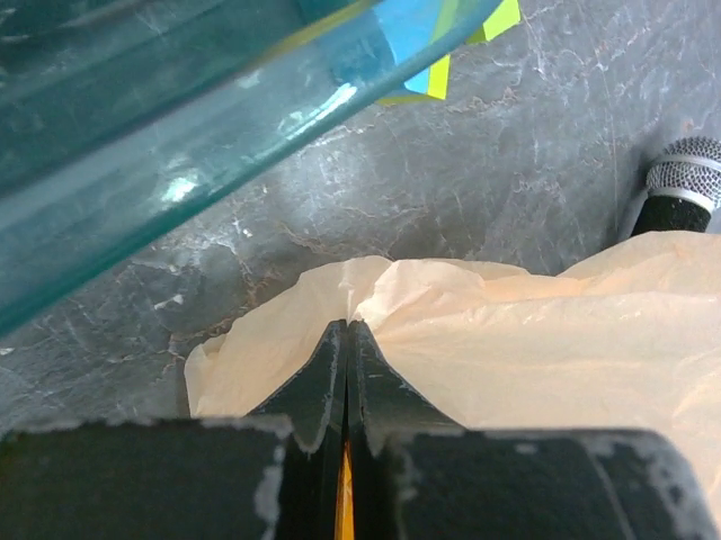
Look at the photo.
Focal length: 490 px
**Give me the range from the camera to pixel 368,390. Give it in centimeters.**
approx. 9.1 centimeters

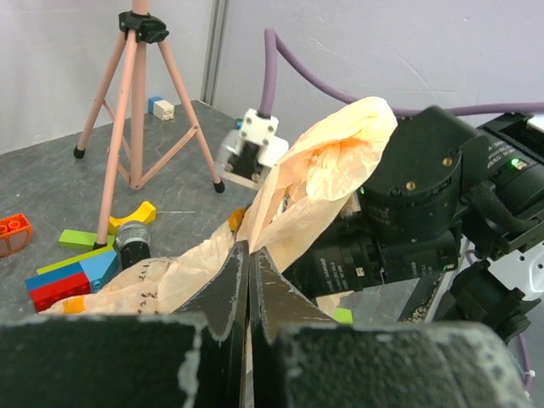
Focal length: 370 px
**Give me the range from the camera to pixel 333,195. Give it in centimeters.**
approx. 12.8 centimeters

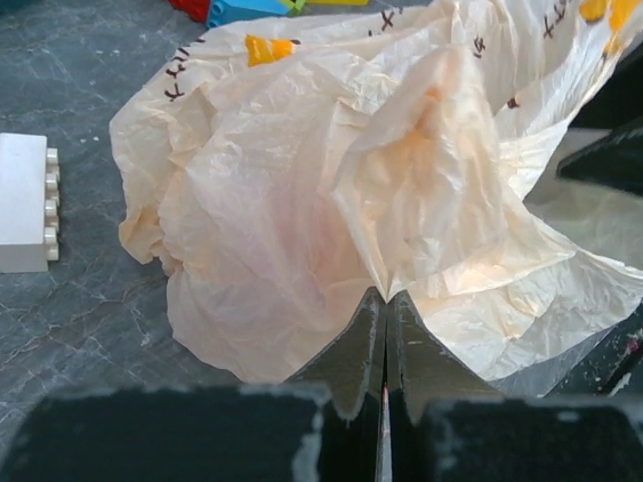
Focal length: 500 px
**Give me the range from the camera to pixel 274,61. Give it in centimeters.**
approx. 20.8 centimeters

